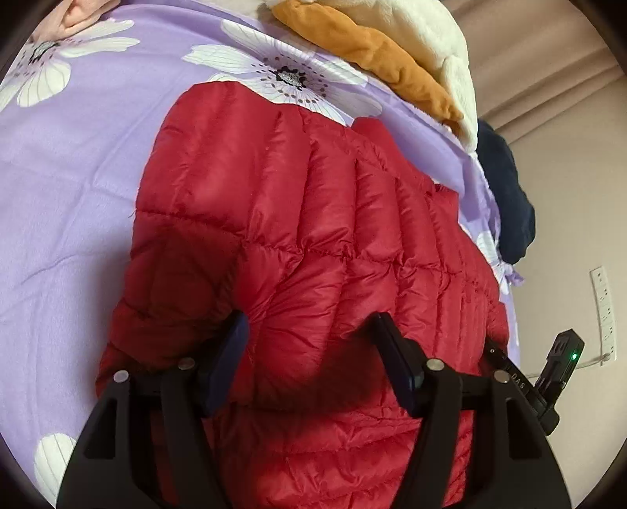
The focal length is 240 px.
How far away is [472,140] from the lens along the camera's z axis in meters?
0.30

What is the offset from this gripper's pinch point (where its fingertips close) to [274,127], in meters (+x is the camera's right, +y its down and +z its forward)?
(-0.025, -0.114, 0.002)

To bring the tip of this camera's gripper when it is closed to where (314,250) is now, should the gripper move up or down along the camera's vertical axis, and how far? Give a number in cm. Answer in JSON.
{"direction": "up", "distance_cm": 3.8}

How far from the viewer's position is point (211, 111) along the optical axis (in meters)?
0.10

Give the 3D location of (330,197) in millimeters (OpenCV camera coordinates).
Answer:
(9, -33, 132)

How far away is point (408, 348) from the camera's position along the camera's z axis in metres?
0.09

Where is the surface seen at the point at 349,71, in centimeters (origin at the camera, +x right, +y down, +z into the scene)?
(4.2, -22.0, 22.3)

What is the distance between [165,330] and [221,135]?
0.09 meters

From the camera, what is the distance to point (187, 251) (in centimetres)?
8.7

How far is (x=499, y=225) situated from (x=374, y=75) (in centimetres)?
41.2

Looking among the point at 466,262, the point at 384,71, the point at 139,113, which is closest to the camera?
the point at 139,113

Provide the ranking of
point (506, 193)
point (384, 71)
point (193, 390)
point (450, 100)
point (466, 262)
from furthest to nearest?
point (506, 193)
point (450, 100)
point (384, 71)
point (466, 262)
point (193, 390)

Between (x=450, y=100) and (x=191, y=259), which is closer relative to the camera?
(x=191, y=259)

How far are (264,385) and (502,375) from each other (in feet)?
0.32

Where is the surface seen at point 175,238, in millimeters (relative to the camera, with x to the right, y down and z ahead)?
(-55, -7, 85)

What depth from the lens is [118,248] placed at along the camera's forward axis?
3.46 inches

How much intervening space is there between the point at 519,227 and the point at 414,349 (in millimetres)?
539

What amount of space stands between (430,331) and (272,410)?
107 millimetres

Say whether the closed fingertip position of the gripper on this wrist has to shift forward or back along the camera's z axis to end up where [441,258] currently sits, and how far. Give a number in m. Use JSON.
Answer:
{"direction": "forward", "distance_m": 0.037}

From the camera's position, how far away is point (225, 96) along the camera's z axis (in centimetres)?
10.8

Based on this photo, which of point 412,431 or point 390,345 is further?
point 412,431

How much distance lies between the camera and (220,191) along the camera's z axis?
0.316ft

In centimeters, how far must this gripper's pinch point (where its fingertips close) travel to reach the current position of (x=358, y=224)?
5.8

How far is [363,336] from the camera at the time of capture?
0.373 ft

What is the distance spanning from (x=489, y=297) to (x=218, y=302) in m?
0.30

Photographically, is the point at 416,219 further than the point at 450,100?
No

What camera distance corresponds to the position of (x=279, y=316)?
0.343 ft
